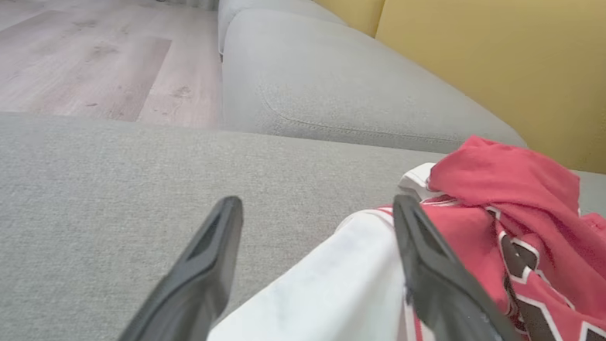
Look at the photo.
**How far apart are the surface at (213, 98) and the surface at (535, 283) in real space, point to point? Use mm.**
1450 mm

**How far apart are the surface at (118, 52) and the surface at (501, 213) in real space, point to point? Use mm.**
1910 mm

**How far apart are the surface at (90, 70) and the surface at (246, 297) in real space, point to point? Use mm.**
1585 mm

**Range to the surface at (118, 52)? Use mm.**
1763 mm

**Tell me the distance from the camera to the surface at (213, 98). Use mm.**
1513 mm

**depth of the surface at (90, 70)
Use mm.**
1493 mm

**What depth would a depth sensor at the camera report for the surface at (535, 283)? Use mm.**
185 mm

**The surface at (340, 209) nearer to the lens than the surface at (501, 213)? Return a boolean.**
false

